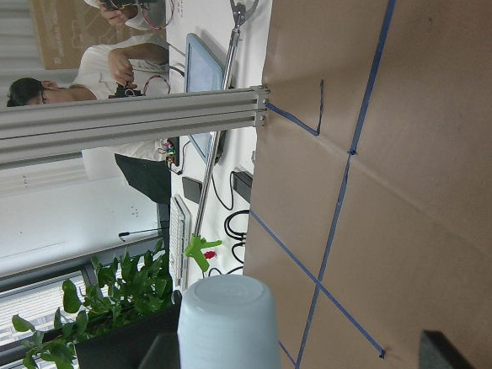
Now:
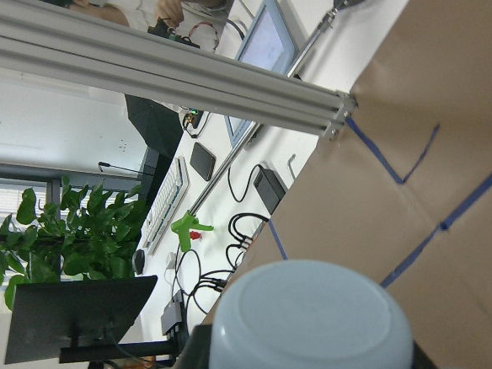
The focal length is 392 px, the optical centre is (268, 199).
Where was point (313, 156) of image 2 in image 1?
[258, 143]
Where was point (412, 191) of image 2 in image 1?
[325, 136]
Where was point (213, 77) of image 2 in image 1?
[146, 112]
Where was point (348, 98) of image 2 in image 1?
[261, 88]
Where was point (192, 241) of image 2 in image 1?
[209, 260]
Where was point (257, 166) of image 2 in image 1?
[231, 173]
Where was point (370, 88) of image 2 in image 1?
[273, 75]
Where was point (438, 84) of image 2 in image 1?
[311, 51]
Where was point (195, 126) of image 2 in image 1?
[177, 164]
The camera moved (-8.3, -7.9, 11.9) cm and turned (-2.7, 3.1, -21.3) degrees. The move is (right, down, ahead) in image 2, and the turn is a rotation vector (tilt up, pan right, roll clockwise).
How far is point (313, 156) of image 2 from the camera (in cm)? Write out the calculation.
Same point in image 1: (258, 143)
Lens distortion: small
Without the rotation = (258, 143) rotated by (2.7, -3.1, 21.3) degrees = (262, 121)
Disparity in x = 262 − 313 = -51 px
Pixels from centre = 262 − 268 = -6 px
Depth = (focal length × move right − pixels from centre × move ahead) ÷ disparity = (392 × (-8.3) − (-6) × 11.9) ÷ (-51) = (-3253.6 − (-71.4)) ÷ (-51) = -3182.2 ÷ (-51) = 62.4 cm
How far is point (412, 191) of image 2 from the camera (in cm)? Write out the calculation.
Same point in image 1: (325, 136)
Lens distortion: small
Without the rotation = (325, 136) rotated by (2.7, -3.1, 21.3) degrees = (327, 139)
Disparity in x = 327 − 412 = -85 px
Pixels from centre = 327 − 268 = 59 px
Depth = (focal length × move right − pixels from centre × move ahead) ÷ disparity = (392 × (-8.3) − 59 × 11.9) ÷ (-85) = (-3253.6 − 702.1) ÷ (-85) = -3955.7 ÷ (-85) = 46.5 cm
